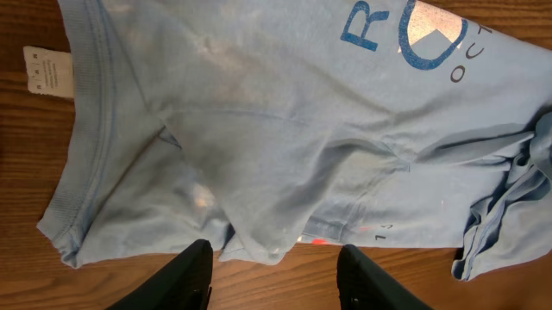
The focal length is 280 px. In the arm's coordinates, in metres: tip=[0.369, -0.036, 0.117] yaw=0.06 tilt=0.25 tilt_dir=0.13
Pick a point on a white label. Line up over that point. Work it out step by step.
White label: at (49, 71)
Going straight down, the gripper lands at: (234, 133)
Gap right in the picture: about -0.106 m
Gap up in the picture: about 0.044 m
Picture right, in the arm's axes = (cos(yaw), sin(yaw)) = (cos(0.06), sin(0.06)) = (0.998, 0.060)
Picture up, in the arm's axes = (-sin(yaw), cos(yaw)) = (-0.060, 0.998)
Move = gap right * picture right + gap up * picture up = -0.106 * (0.998, 0.060) + 0.044 * (-0.060, 0.998) = (-0.108, 0.038) m
New position = tip + move = (0.369, -0.036) + (-0.108, 0.038) = (0.261, 0.002) m
Distance to move = sqrt((-0.108)^2 + 0.038^2) = 0.114 m
Lined up before the move (within 0.02 m)? 0.114 >= 0.02, so no
